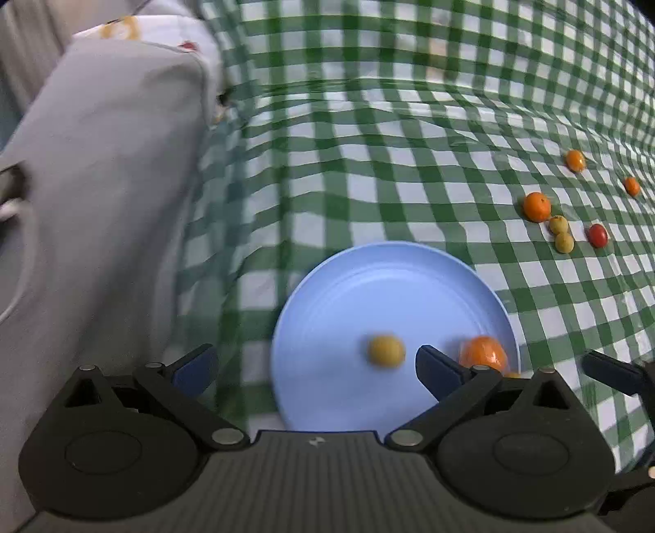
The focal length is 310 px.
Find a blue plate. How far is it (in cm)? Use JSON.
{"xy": [410, 291], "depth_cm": 25.6}
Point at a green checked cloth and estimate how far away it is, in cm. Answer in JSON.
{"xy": [371, 121], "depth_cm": 38.4}
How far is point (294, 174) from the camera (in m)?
0.321
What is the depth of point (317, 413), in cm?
20.3
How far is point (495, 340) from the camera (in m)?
0.208
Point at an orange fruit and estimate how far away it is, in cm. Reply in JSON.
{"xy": [535, 204], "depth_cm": 29.4}
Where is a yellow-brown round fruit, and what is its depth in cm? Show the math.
Position in the image: (385, 350)
Opposite edges: (368, 351), (405, 351)
Size in pixels = 405 − 368 = 37 px
True size ≈ 2.8 cm
Distance from the camera = focal length × true size / size in pixels = 310 × 2.8 / 37 = 23.5 cm
